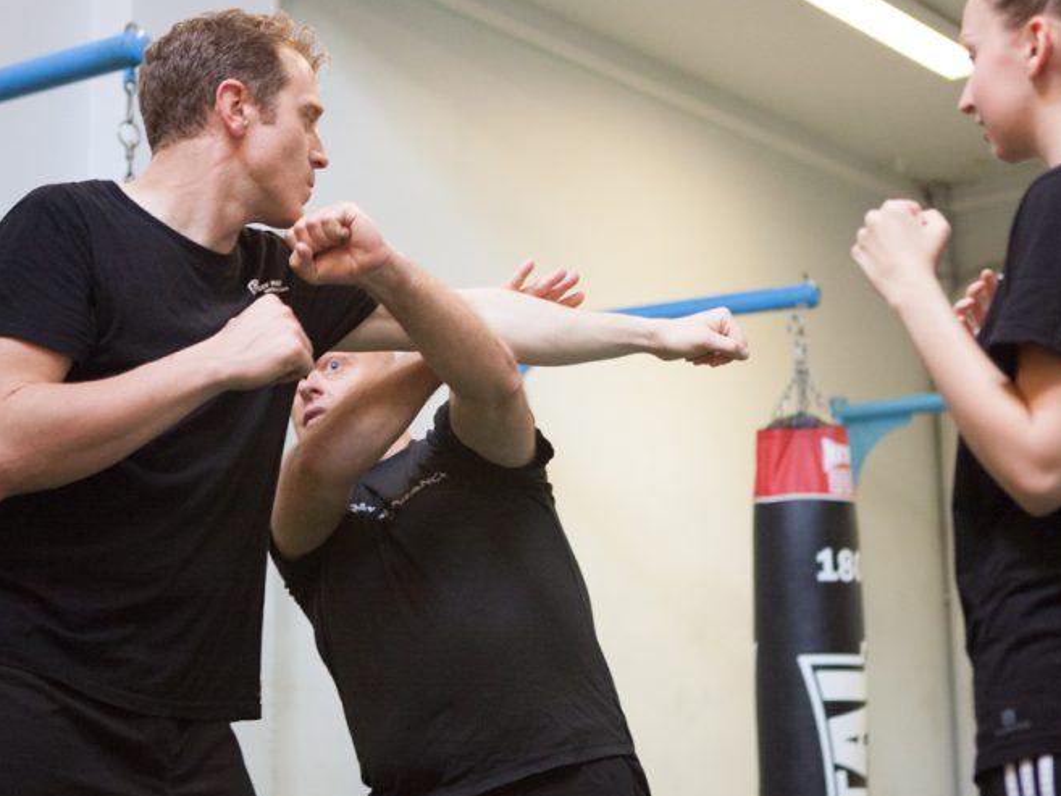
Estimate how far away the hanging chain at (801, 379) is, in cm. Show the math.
Edge pixels: (793, 310), (800, 423)
Physical size ≈ 34.4 cm
Size in the image = √((800 - 793)² + (423 - 310)²) = 113 px
Focal length ≈ 1560 px
Distance = focal length · physical size / size in the image = 1560 · 34.4 / 113 = 474.9 cm
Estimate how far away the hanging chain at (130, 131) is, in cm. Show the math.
Edge pixels: (125, 69), (131, 179)
Physical size ≈ 18.9 cm
Size in the image = √((131 - 125)² + (179 - 69)²) = 110 px
Distance = focal length · physical size / size in the image = 1560 · 18.9 / 110 = 268.0 cm
